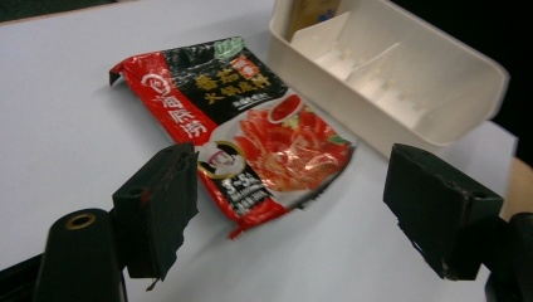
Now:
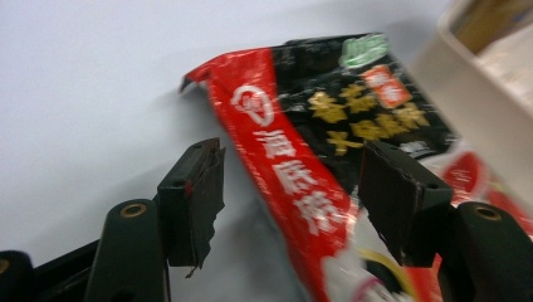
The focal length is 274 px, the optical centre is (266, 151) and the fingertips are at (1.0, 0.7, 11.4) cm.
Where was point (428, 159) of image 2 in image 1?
[267, 101]
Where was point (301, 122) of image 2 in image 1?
[186, 90]
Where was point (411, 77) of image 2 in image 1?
[259, 60]
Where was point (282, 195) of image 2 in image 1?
[173, 123]
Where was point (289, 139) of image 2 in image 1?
[179, 99]
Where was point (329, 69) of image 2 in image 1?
[206, 61]
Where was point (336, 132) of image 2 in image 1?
[209, 93]
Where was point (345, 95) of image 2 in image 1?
[218, 75]
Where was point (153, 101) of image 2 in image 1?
[93, 92]
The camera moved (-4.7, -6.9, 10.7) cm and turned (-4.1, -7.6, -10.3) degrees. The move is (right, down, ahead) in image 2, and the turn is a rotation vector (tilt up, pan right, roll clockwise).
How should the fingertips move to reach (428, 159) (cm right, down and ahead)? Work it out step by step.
Same point in image 1: (267, 101)
Lens distortion: small
Without the rotation = (267, 101) rotated by (4.1, 7.6, 10.3) degrees = (315, 84)
Disparity in x = 315 - 428 = -113 px
Pixels from centre = 315 - 266 = 49 px
Depth = (focal length * move right - pixels from centre * move ahead) / disparity = (274 * (-4.7) - 49 * 10.7) / (-113) = (-1287.8 - 524.3) / (-113) = -1812.1 / (-113) = 16.0 cm
Right of the camera = (x - centre x) * depth / focal length = (428 - 266) * 16.0 / 274 = 9.5 cm
Down from the camera = (y - centre y) * depth / focal length = (159 - 151) * 16.0 / 274 = 0.5 cm
Offset = (right, down, depth) - fingertips = (9.5, 0.5, 16.0) - (1.0, 0.7, 11.4) = (8.5, -0.2, 4.6) cm
If I closed now, would that point be between the fingertips? no
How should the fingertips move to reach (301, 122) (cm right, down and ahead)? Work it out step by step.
Same point in image 1: (186, 90)
Lens distortion: small
Without the rotation = (186, 90) rotated by (4.1, 7.6, 10.3) degrees = (237, 61)
Disparity in x = 237 - 301 = -64 px
Pixels from centre = 237 - 266 = -29 px
Depth = (focal length * move right - pixels from centre * move ahead) / disparity = (274 * (-4.7) - (-29) * 10.7) / (-64) = (-1287.8 - (-310.3)) / (-64) = -977.5 / (-64) = 15.3 cm
Right of the camera = (x - centre x) * depth / focal length = (301 - 266) * 15.3 / 274 = 2.0 cm
Down from the camera = (y - centre y) * depth / focal length = (122 - 151) * 15.3 / 274 = -1.6 cm
Offset = (right, down, depth) - fingertips = (2.0, -1.6, 15.3) - (1.0, 0.7, 11.4) = (1.0, -2.3, 3.9) cm
If I closed now, would that point be between the fingertips? no
